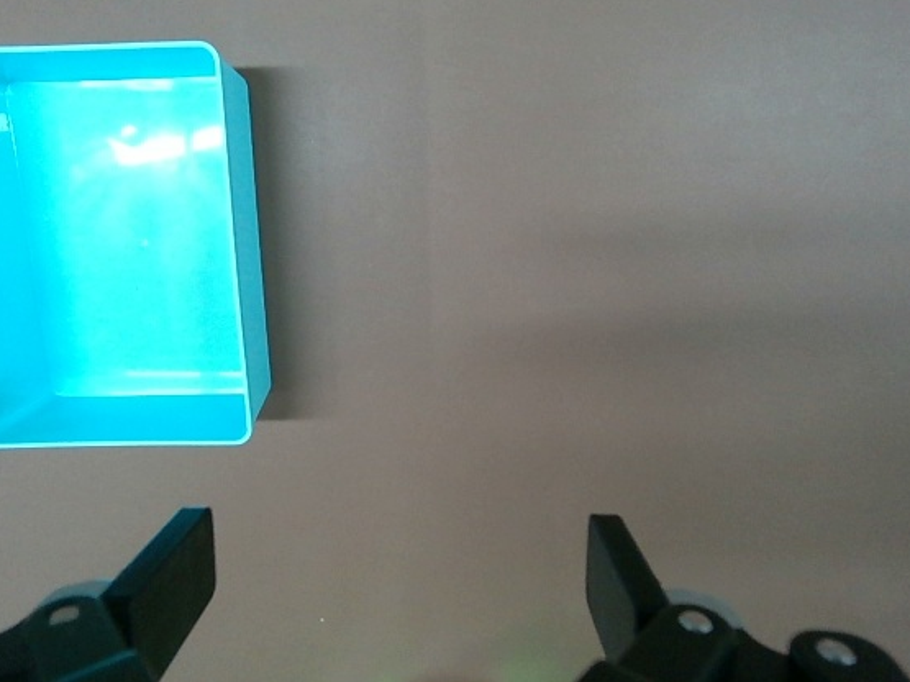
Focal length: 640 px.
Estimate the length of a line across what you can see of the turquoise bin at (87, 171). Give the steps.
Real size ≈ 32.2 cm
Opposite edges: (75, 47), (106, 444)
Size in pixels = √((106 - 75)² + (444 - 47)²) = 398 px
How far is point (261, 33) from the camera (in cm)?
55.8
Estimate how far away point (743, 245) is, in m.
0.597
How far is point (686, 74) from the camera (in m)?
0.565
